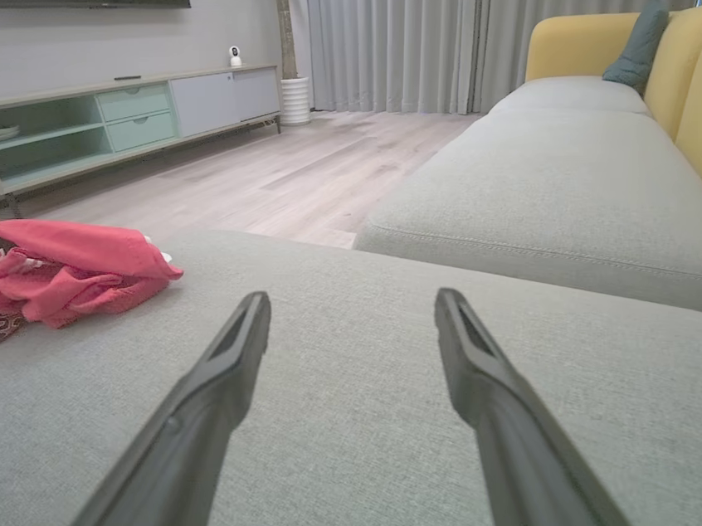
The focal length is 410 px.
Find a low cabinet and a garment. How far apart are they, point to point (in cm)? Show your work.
Low cabinet: pixel (97, 126), depth ≈ 201.1 cm
Garment: pixel (36, 277), depth ≈ 37.1 cm
Gap across the image ≈ 120.1 cm
Depth gap = 201.1 - 37.1 = 164.0 cm
Distance = sqrt(gap across the image^2 + depth gap^2) = sqrt(120.1^2 + 164.0^2) = 203.3 cm
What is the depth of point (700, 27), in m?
1.204
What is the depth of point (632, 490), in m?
0.205
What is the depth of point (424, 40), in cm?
346.4
